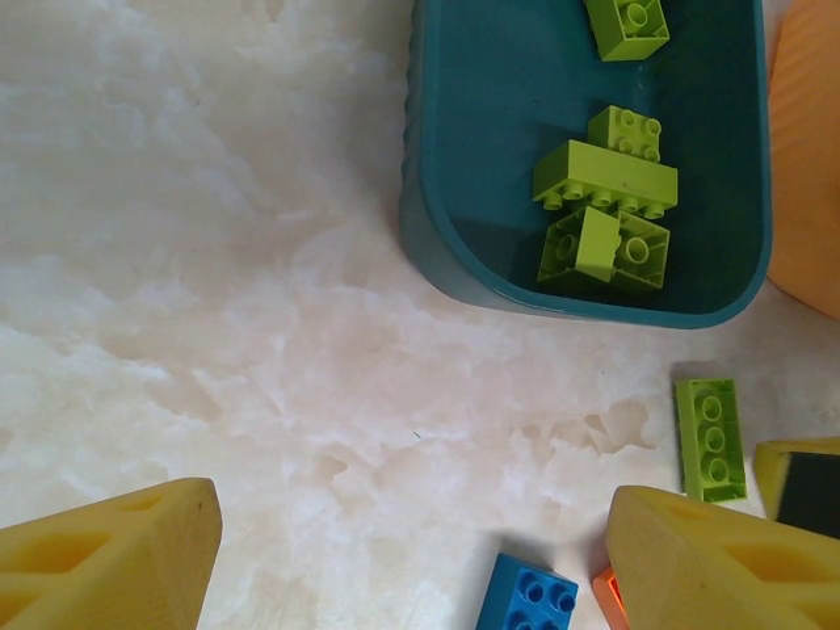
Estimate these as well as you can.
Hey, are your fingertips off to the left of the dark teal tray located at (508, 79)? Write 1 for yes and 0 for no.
1
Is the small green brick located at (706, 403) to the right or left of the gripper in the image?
right
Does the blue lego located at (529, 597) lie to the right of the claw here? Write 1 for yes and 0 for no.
1
